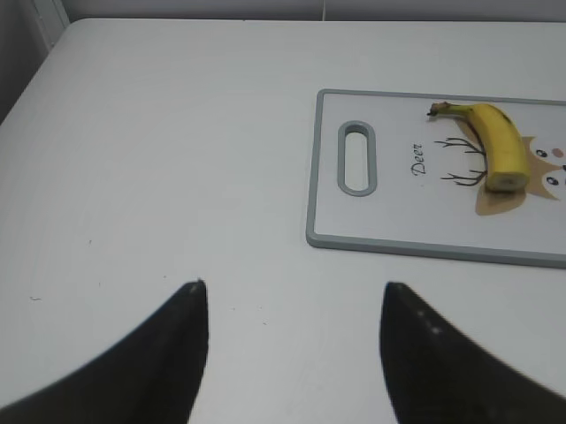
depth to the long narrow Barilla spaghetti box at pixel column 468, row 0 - Not visible
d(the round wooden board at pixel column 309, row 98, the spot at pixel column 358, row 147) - Not in the image
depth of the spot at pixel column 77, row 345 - 344 mm
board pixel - column 398, row 213
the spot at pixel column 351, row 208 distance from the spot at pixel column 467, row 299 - 130 mm
